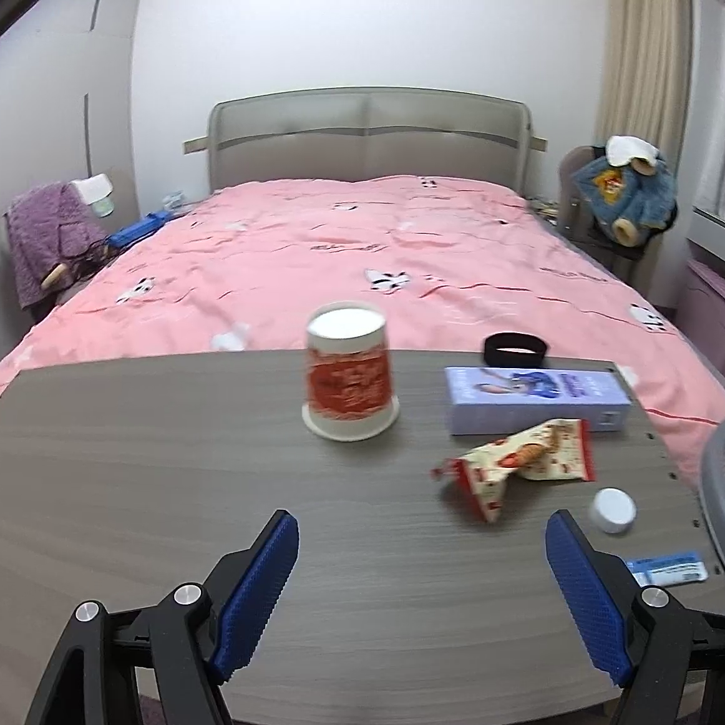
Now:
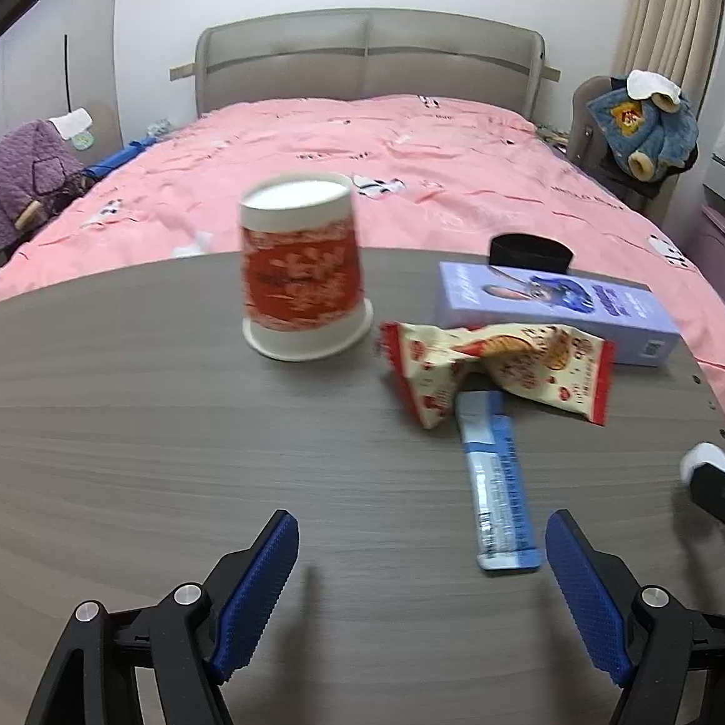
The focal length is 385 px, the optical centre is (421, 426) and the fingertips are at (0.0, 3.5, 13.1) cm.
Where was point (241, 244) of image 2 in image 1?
[306, 358]
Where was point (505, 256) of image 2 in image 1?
[494, 354]
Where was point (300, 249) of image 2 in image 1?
[353, 365]
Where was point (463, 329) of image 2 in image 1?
[464, 420]
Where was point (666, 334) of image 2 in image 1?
[618, 405]
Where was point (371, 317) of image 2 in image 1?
[398, 409]
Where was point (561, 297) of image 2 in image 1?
[534, 388]
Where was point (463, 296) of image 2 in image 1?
[463, 394]
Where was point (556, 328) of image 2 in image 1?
[528, 413]
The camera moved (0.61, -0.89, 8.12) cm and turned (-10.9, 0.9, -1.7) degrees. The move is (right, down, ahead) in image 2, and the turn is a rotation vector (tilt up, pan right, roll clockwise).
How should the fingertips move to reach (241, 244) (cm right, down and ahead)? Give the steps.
Same point in image 1: (306, 358)
Lens distortion: too large to triangulate
Depth by eye ≈ 14.9 cm
Right of the camera ≈ -8.3 cm
Down from the camera ≈ -8.4 cm
Offset = (right, down, depth) − fingertips = (-8.3, -8.4, 14.9) − (0.0, 3.5, 13.1) = (-8.3, -11.9, 1.8) cm
If I closed now, would that point be between the fingertips? no
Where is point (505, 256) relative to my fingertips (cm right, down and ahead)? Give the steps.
Same point in image 1: (494, 354)
Lens distortion: too large to triangulate
Depth by eye ≈ 24.7 cm
Right of the camera ≈ 5.8 cm
Down from the camera ≈ -11.9 cm
Offset = (right, down, depth) − fingertips = (5.8, -11.9, 24.7) − (0.0, 3.5, 13.1) = (5.8, -15.4, 11.6) cm
If I closed now, would that point be between the fingertips? no
